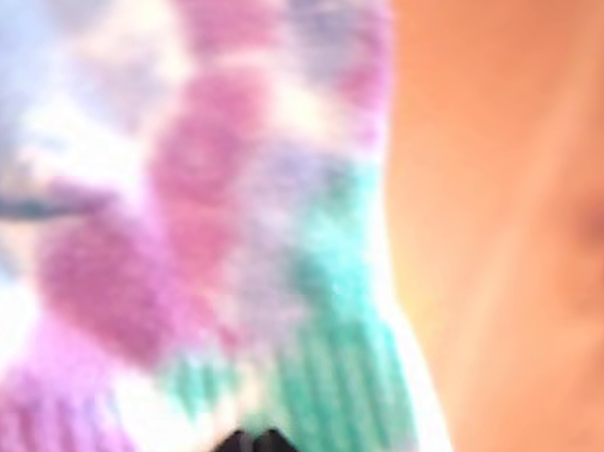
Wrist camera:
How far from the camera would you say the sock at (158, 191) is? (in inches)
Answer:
Around 5.1 inches.
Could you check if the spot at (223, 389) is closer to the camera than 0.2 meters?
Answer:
yes
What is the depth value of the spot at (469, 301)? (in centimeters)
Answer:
14.2 centimeters.
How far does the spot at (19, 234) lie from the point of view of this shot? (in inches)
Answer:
Approximately 4.9 inches.
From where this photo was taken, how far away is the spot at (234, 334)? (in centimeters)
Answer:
12.6 centimeters or so.
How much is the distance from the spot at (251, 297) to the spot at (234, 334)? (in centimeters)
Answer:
The distance is about 0.6 centimeters.
